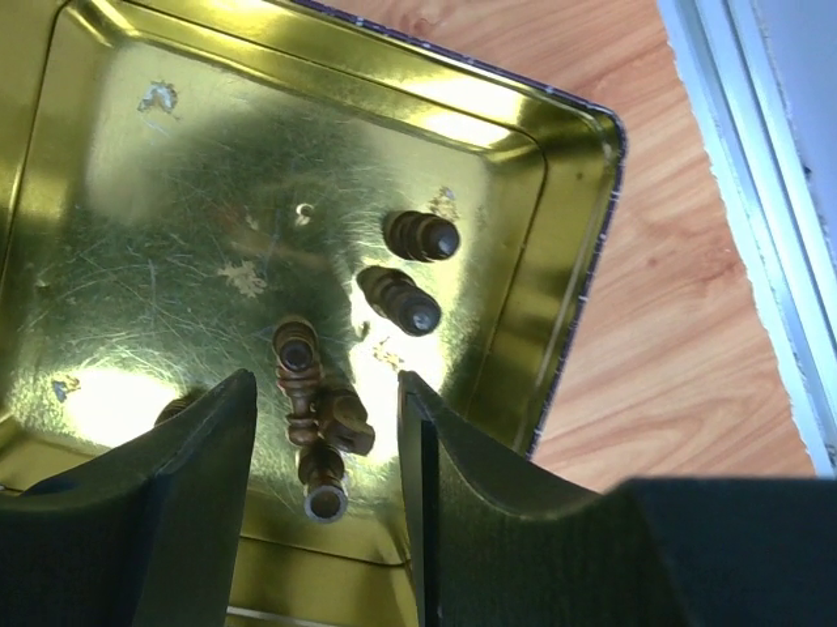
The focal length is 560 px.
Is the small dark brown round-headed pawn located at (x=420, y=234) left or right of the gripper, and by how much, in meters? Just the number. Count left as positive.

-0.027

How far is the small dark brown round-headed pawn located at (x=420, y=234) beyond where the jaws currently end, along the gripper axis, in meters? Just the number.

0.041

